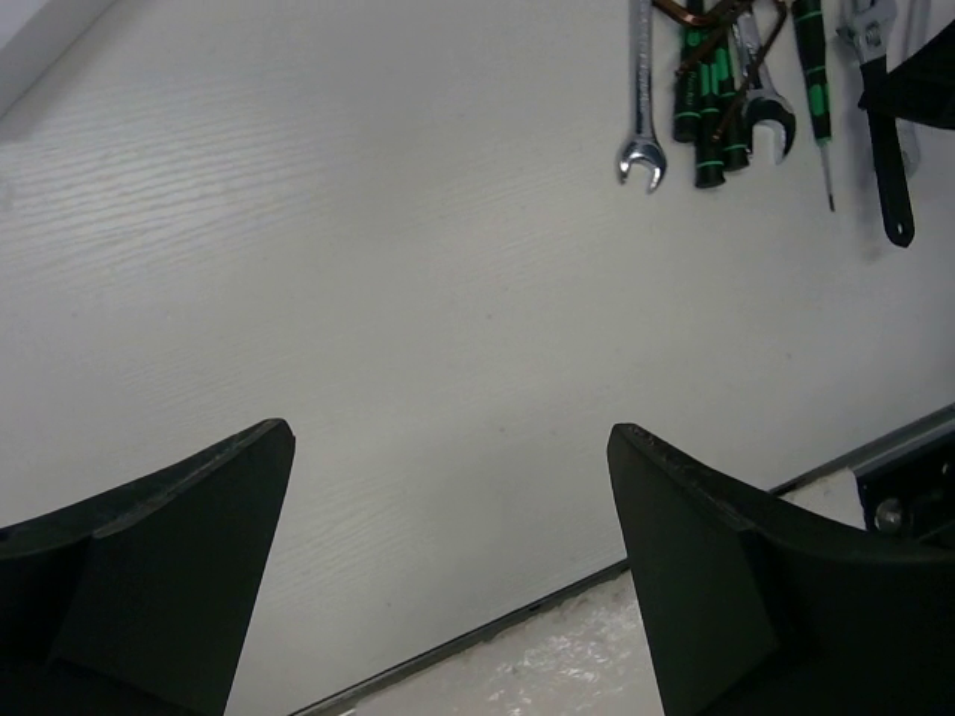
How far must the arm move sideways so the gripper is aligned with the black wrench handle at (891, 166), in cm? Format: JSON Use signs: + is right.
Answer:
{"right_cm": 29.7}
What is the depth gap between the gripper fingertips and the black wrench handle at (891, 166), along the approach direction only, in cm? Format: JSON
Answer:
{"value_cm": 28.4}
